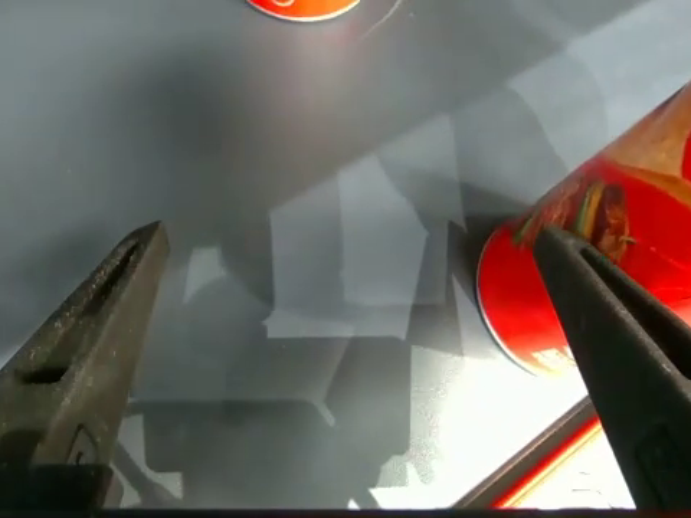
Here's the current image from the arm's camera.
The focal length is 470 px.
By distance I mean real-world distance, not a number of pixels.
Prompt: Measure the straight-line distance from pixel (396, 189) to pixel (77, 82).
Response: 12.7 centimetres.

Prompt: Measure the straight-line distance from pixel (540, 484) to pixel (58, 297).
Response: 16.7 centimetres.

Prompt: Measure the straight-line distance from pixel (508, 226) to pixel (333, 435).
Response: 9.3 centimetres.

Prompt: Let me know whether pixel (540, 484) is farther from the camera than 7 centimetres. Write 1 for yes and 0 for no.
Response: 1

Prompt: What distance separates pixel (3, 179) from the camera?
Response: 15.5 centimetres.

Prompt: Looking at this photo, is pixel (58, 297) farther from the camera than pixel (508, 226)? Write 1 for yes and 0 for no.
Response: 0

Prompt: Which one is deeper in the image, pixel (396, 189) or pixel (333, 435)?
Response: Pixel (396, 189).

